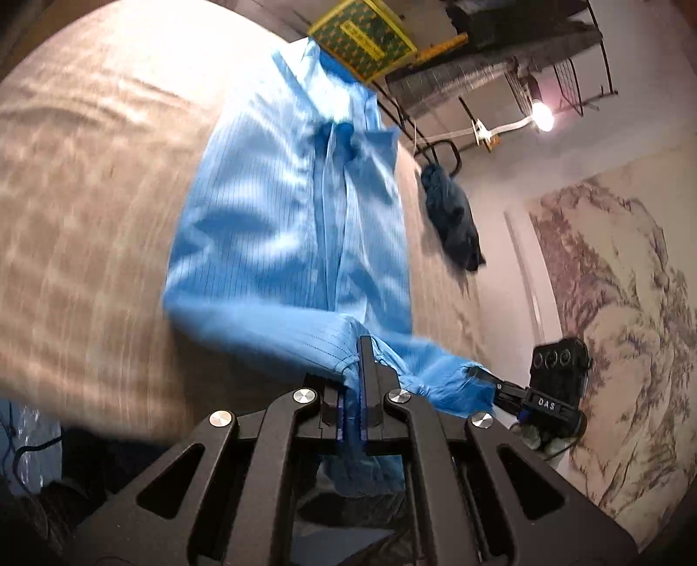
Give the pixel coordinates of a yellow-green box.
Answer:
[361,39]

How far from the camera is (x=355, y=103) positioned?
449 mm

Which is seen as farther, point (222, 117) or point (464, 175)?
point (464, 175)

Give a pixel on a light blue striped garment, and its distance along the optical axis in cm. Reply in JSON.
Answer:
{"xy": [283, 209], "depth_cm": 24.9}

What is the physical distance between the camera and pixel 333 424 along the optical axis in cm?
7.7

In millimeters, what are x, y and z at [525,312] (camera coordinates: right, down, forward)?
(814, 160, 1054)

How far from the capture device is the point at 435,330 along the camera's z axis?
0.471 m

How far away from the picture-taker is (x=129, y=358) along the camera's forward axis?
12.8 centimetres

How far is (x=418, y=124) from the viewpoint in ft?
4.696

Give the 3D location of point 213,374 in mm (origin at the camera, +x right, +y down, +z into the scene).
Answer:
(-102, 72, 173)

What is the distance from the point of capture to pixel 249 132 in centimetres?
24.2

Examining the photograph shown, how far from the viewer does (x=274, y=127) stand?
0.270 m

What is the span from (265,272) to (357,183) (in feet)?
0.638

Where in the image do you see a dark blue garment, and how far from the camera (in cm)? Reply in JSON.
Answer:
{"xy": [453, 217], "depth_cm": 57.1}

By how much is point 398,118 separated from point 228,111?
1.045 m

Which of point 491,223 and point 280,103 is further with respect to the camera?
point 491,223

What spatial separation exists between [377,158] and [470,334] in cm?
50.2

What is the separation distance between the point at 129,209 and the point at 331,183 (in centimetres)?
22.4

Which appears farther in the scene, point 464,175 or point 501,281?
point 464,175

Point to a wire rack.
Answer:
(522,57)

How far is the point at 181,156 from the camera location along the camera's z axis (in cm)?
19.2
